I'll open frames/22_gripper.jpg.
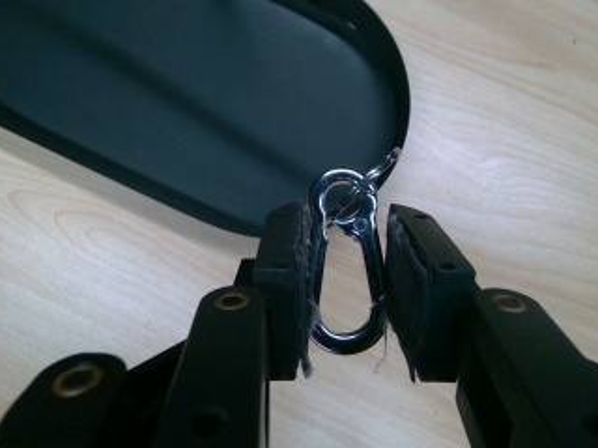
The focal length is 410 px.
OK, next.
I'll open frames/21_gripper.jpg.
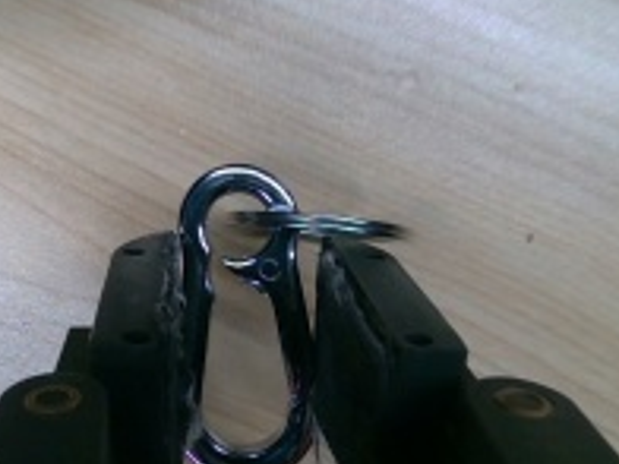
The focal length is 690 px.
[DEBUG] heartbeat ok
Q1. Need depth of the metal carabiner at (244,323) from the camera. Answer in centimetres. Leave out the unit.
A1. 11.0

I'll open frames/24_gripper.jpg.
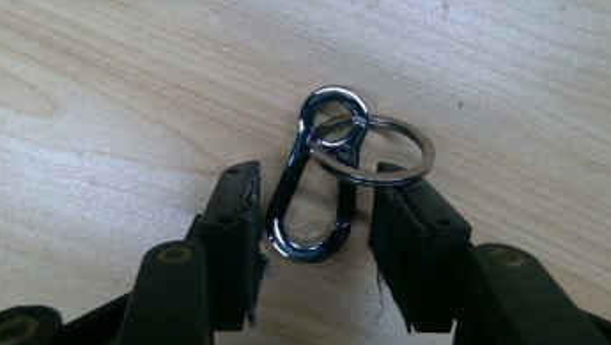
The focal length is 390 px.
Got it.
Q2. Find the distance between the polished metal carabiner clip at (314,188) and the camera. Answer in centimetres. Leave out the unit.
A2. 10.9

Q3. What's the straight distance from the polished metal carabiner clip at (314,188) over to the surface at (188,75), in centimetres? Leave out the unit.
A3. 4.6

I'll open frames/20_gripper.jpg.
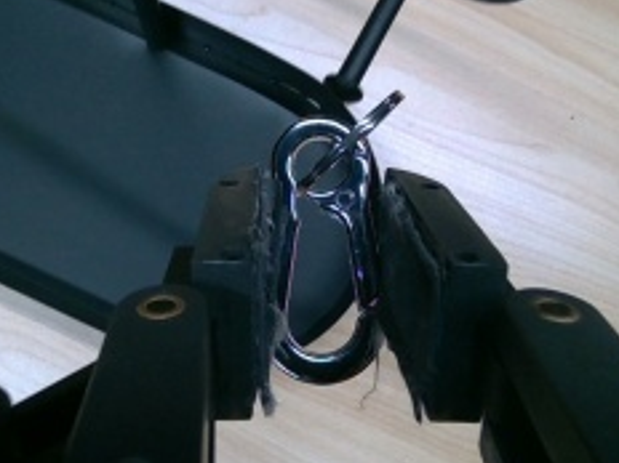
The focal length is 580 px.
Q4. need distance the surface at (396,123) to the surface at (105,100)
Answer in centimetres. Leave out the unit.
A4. 15.7

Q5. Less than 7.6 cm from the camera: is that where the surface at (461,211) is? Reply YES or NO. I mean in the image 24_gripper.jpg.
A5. NO

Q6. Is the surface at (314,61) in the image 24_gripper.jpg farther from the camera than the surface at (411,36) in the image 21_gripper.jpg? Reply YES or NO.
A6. NO

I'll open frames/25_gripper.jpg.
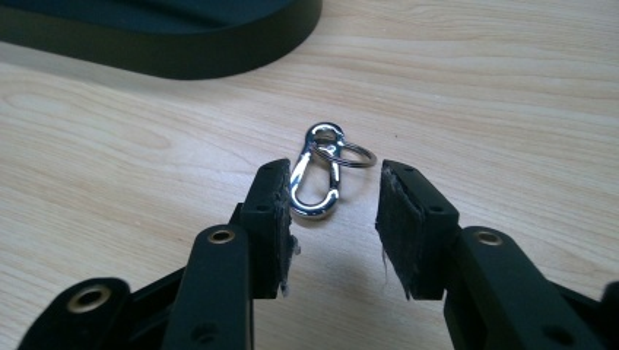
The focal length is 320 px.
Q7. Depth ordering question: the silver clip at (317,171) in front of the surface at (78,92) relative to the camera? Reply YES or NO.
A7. YES

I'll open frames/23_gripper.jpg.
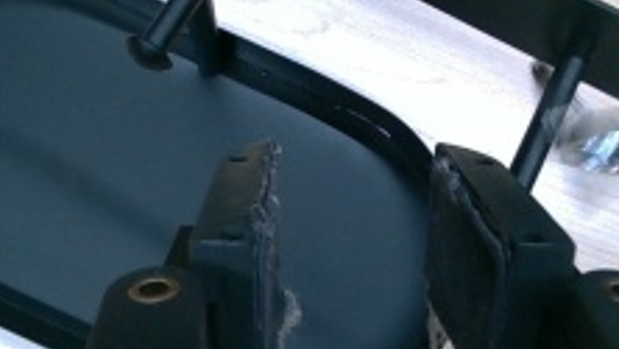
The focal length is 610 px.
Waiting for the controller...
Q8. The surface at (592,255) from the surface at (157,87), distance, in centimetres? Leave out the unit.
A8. 23.1

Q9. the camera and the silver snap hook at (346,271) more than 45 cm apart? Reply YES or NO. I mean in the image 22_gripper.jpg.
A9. NO

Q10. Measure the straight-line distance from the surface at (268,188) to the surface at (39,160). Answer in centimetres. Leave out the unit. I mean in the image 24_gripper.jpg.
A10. 6.3

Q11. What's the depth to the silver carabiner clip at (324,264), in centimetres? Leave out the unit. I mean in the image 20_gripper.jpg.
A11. 30.6

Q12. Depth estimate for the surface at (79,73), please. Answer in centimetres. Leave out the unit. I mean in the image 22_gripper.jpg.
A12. 25.2

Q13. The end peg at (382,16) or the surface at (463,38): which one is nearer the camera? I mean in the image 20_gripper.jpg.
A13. end peg at (382,16)

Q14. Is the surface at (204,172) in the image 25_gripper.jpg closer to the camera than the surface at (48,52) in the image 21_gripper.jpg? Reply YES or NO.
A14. NO

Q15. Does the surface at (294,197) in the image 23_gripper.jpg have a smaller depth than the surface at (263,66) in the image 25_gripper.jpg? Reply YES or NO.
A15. NO

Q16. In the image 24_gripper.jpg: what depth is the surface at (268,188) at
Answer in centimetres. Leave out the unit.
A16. 10.8

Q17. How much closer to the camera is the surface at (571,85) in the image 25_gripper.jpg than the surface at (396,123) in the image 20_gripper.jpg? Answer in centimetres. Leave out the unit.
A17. 14.3

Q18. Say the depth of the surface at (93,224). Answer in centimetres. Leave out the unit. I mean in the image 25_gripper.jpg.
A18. 13.2

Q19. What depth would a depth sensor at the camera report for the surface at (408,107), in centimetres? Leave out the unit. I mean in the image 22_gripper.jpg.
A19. 23.9

